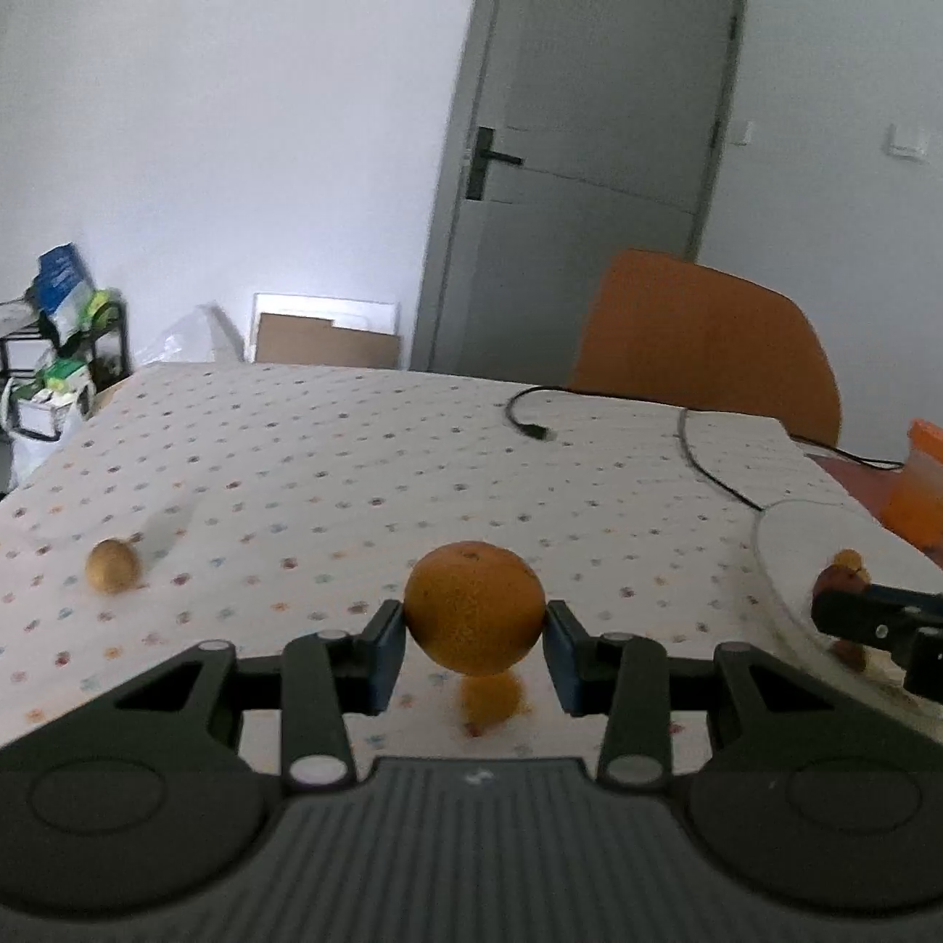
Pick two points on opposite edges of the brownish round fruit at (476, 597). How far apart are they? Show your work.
Actual size ≈ 3.6 cm
Edges: (453, 669), (494, 546)
Apparent size = √((494 - 453)² + (669 - 546)²) = 130 px
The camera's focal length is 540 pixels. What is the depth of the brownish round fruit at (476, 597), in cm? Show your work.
Distance from the camera = focal length · actual size / apparent size = 540 · 3.6 / 130 = 15.0 cm
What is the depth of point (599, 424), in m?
0.480
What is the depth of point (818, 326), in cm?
107.8
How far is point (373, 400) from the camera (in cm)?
44.3
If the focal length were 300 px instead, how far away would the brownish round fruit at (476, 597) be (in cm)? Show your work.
Distance from the camera = focal length · actual size / apparent size = 300 · 3.6 / 130 = 8.3 cm
